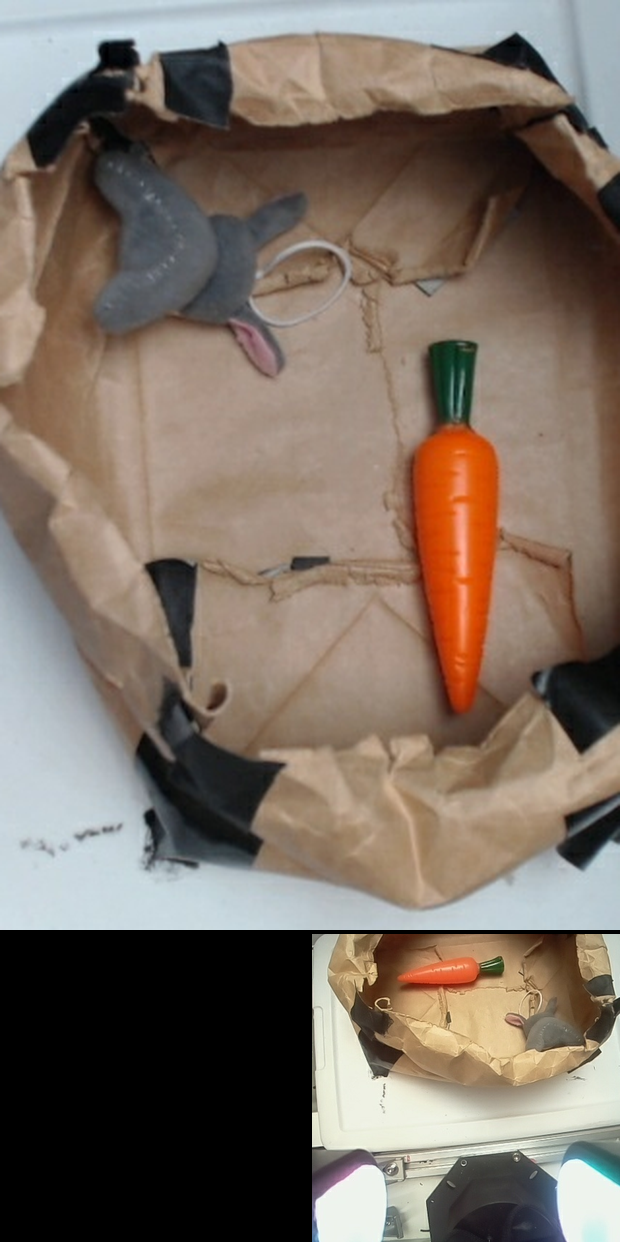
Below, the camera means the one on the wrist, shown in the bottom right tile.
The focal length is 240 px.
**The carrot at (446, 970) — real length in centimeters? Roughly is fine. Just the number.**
13

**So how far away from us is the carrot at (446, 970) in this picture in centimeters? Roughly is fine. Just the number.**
28

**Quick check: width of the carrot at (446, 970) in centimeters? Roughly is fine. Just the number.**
3

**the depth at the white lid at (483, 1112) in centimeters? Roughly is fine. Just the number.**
30

